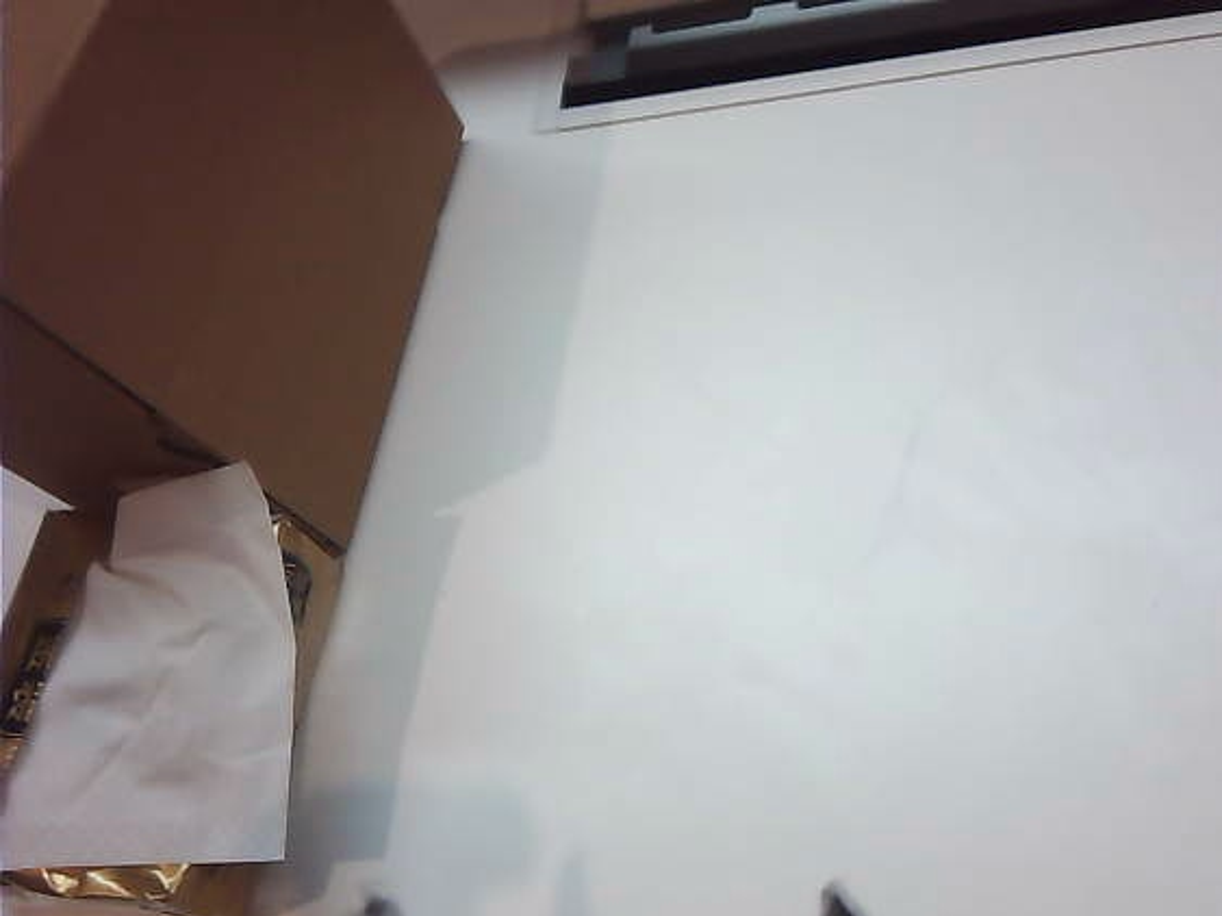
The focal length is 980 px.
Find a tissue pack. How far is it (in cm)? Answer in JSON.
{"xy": [153, 695], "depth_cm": 32.1}
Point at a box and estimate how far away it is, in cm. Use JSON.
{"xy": [215, 239], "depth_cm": 33.1}
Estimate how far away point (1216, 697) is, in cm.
30.8
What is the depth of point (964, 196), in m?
0.422
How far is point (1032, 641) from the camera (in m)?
0.328
